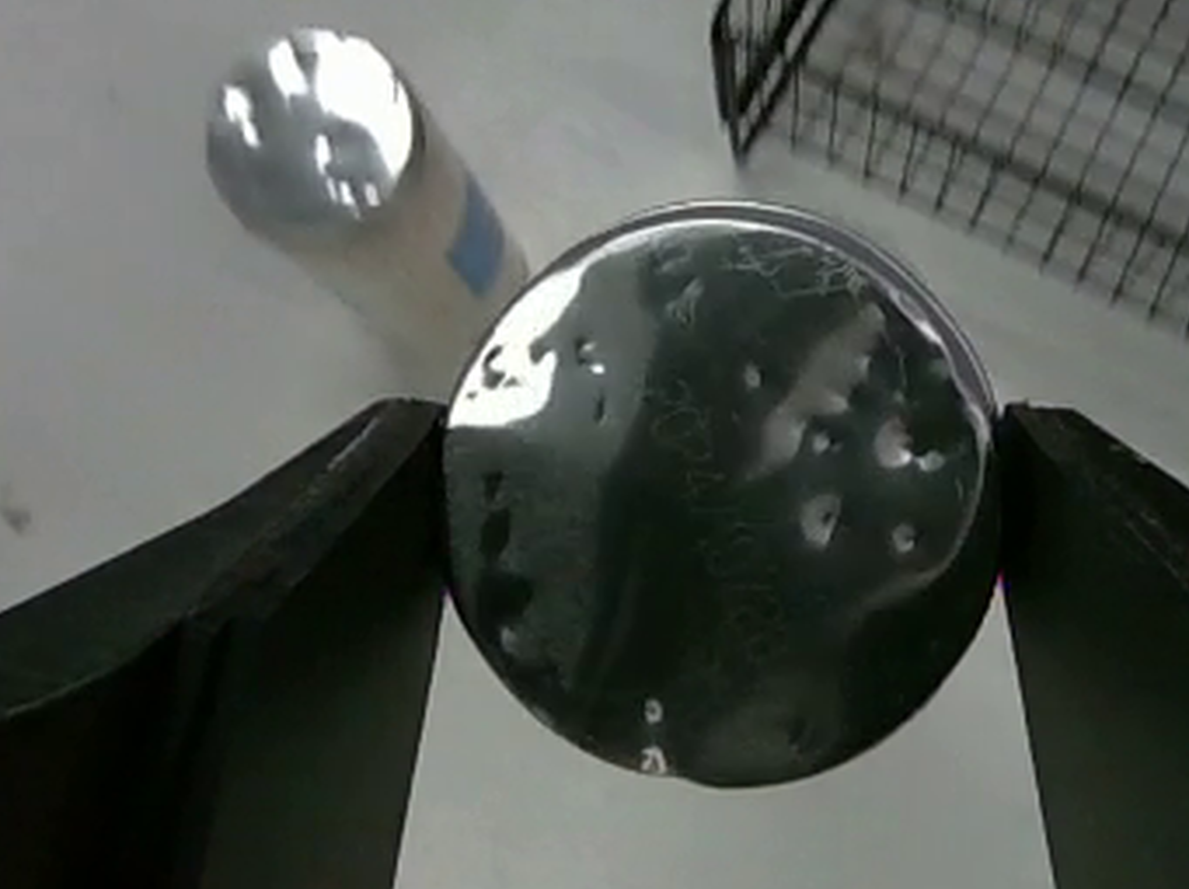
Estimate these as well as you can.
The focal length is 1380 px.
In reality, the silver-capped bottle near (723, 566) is 53mm wide.
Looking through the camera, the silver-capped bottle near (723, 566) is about 132mm away.
